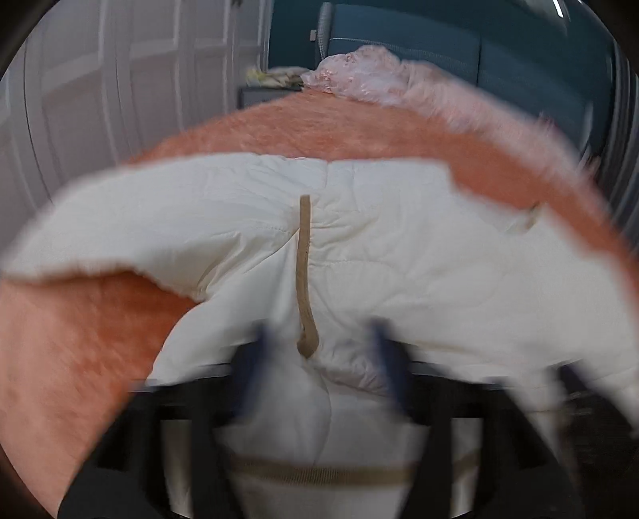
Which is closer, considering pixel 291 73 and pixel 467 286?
pixel 467 286

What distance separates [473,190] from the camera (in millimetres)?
322

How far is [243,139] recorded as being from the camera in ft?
1.163

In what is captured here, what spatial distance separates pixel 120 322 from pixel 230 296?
91 mm

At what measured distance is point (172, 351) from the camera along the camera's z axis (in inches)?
3.85

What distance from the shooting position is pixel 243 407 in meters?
0.065

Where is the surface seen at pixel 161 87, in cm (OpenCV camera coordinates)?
(-67.9, -73.8, 69.3)

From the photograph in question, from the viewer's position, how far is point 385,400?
4.08 inches

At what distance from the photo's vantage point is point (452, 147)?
1.642ft

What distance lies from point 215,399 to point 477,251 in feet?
0.604

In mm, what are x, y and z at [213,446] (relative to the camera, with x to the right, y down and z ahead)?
(-26, 45, 42)

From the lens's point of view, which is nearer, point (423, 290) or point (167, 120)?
point (423, 290)

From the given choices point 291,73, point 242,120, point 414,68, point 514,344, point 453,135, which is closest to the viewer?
point 514,344

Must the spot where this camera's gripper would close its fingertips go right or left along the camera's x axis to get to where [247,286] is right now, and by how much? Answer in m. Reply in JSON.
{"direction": "left", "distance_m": 0.036}

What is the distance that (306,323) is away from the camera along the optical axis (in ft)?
0.402

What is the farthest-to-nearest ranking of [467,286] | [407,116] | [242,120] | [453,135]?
[407,116], [453,135], [242,120], [467,286]

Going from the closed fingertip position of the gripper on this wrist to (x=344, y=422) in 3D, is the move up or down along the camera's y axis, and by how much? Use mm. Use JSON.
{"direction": "down", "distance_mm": 41}

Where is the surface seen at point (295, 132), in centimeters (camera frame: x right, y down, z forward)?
(-4.4, -23.1, 40.3)

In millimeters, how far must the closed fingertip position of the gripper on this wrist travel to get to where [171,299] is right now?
97

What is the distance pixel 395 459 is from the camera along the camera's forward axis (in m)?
0.081

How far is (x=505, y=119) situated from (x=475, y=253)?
109.9 cm

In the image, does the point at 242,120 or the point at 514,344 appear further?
the point at 242,120

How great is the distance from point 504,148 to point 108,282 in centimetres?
117.3

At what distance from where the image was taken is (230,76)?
1080 millimetres

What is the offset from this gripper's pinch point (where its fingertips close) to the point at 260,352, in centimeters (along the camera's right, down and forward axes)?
(-2.4, 0.2, -3.9)

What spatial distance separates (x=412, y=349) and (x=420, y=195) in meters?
0.158

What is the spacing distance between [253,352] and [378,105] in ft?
3.201
